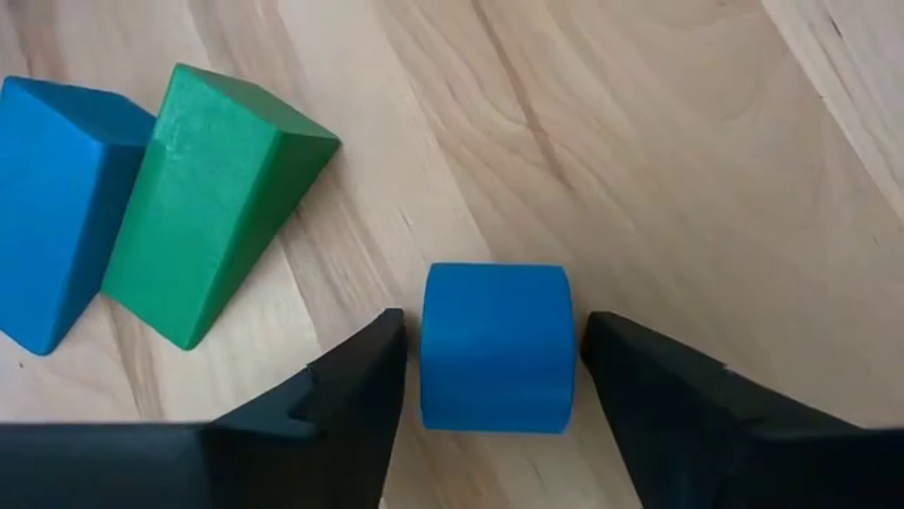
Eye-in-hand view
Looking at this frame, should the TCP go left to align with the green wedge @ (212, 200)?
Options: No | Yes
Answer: Yes
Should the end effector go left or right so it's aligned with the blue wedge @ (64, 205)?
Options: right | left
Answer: left
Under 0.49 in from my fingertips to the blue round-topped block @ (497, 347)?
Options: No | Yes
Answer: No
